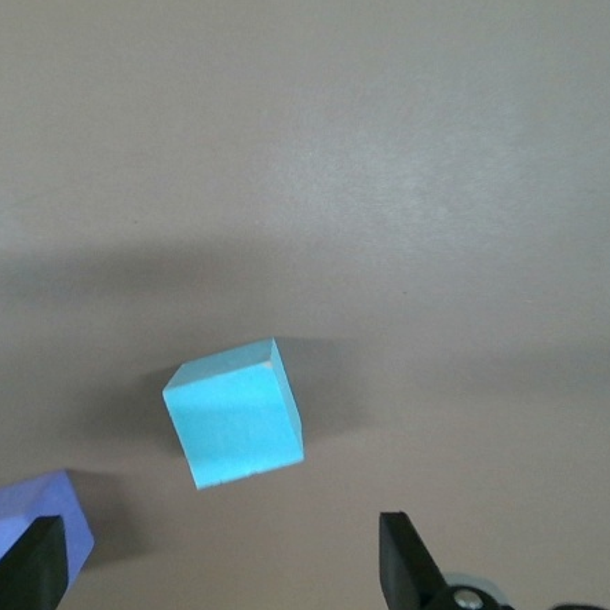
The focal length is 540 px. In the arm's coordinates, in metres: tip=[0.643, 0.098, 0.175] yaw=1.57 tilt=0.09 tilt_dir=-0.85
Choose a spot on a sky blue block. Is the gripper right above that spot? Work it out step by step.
Sky blue block: at (233, 415)
Going straight down, the gripper lands at: (251, 400)
Gap right in the image ~ -0.010 m
Gap up in the image ~ -0.009 m
Image right, in the arm's axes = (cos(yaw), sin(yaw)) = (cos(1.57), sin(1.57)) = (0.001, 1.000)
Image up, in the arm's axes = (-sin(yaw), cos(yaw)) = (-1.000, 0.001)
Move = gap right * image right + gap up * image up = -0.010 * (0.001, 1.000) + (-0.009) * (-1.000, 0.001) = (0.009, -0.010) m
Goal = tip + move = (0.643, 0.098) + (0.009, -0.010) = (0.652, 0.088) m
Length of the move = sqrt(0.009**2 + (-0.010)**2) = 0.013 m
Lined up (within 0.02 m)? 0.013 < 0.02, so yes
